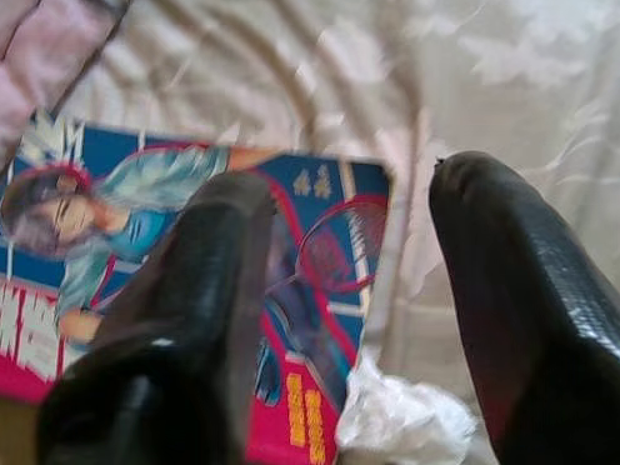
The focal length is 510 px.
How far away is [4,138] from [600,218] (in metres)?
0.315

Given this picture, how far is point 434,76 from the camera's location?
285 mm

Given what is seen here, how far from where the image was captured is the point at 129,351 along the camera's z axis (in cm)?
6.5

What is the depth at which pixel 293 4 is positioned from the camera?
1.048 ft

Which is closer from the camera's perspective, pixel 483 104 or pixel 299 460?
pixel 299 460

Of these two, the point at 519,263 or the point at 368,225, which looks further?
the point at 368,225

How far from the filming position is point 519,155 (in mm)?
258

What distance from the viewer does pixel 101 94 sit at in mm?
305

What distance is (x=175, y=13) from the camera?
0.327 m

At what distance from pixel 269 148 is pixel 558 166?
0.150 metres

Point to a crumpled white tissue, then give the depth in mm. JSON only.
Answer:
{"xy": [401, 419], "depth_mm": 183}

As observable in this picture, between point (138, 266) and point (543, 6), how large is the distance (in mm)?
278

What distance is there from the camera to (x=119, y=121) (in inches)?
11.56

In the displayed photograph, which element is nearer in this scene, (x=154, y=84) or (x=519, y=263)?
(x=519, y=263)

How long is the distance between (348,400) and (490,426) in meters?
0.131

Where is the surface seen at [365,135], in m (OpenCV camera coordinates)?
(0.030, -0.052, 0.271)

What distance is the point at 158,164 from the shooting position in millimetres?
271

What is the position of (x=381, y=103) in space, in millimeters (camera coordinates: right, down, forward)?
(40, -72, 280)
